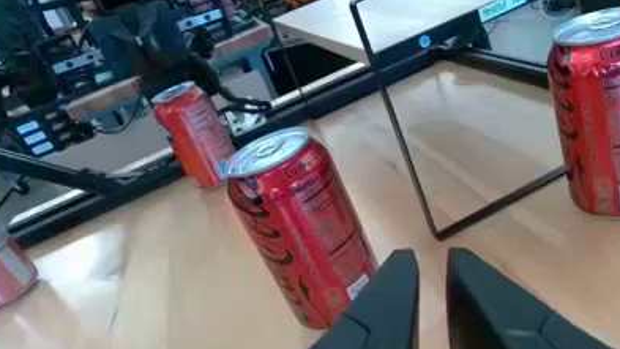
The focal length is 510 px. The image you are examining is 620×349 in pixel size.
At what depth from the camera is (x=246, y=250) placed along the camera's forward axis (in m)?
0.477

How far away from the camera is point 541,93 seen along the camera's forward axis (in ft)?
1.690

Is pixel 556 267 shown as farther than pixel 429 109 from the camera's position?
No

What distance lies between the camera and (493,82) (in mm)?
594

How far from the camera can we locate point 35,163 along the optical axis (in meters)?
0.699

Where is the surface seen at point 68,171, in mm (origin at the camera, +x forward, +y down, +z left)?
(714, -3, 311)

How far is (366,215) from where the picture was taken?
444 mm

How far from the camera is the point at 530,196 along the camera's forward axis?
0.369m

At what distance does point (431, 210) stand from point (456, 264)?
0.322 metres

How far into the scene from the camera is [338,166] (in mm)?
561

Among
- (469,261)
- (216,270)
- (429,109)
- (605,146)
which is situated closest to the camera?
(469,261)

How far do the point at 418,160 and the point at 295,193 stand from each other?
0.780 ft

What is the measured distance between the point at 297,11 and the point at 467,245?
0.401 metres

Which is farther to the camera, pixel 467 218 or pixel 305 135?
pixel 467 218

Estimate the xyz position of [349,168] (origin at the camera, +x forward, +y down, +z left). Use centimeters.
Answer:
(54.5, -0.7, -4.3)

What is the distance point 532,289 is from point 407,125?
12.74 inches

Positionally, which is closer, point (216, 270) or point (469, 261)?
point (469, 261)

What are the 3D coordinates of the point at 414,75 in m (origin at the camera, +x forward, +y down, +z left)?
(0.740, -0.145, -0.154)

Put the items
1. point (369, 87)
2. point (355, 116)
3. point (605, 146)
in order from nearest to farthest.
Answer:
point (605, 146)
point (355, 116)
point (369, 87)

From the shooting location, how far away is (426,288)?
0.330m

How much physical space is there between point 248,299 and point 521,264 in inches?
8.24

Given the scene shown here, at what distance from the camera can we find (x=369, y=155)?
55.4cm

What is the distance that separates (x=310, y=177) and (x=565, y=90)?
0.520ft
